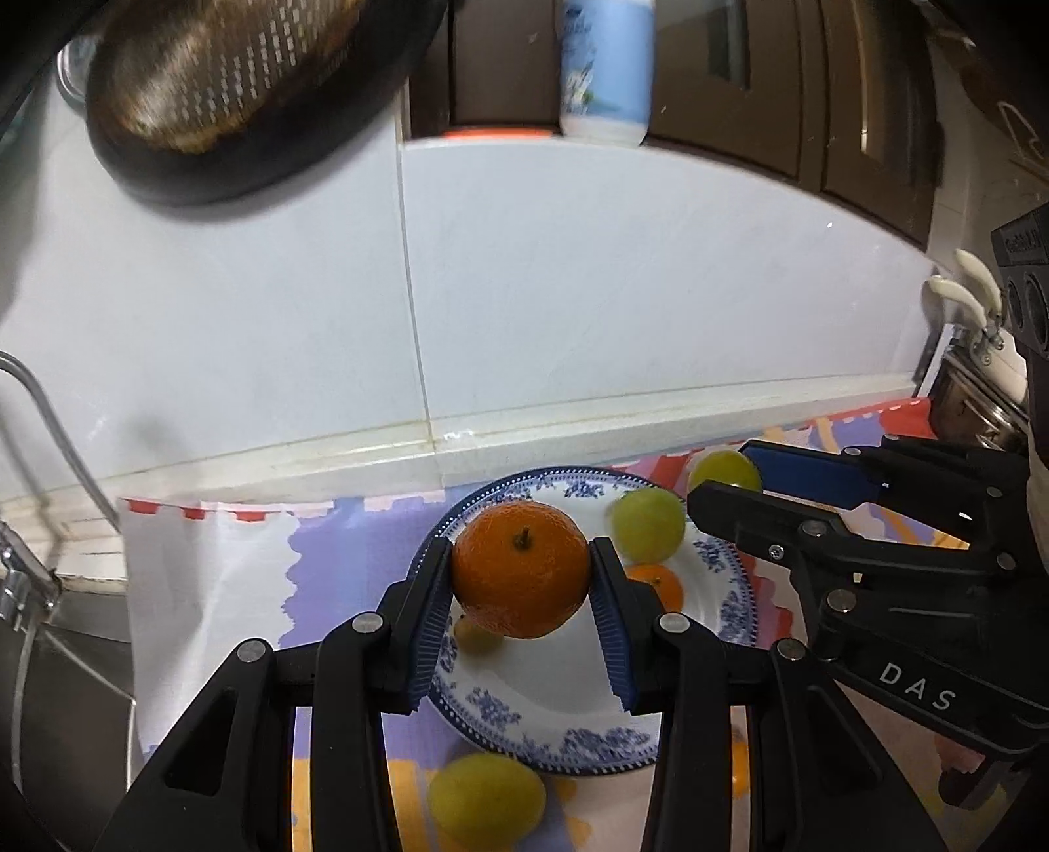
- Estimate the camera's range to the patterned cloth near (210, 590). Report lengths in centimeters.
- The patterned cloth near (210, 590) sits about 22 cm away.
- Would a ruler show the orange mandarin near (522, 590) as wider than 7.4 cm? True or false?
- false
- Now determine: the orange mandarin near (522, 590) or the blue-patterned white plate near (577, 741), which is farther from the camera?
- The blue-patterned white plate sits farther back.
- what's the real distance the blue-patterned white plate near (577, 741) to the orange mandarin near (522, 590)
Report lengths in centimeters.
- It comes to 13 cm.
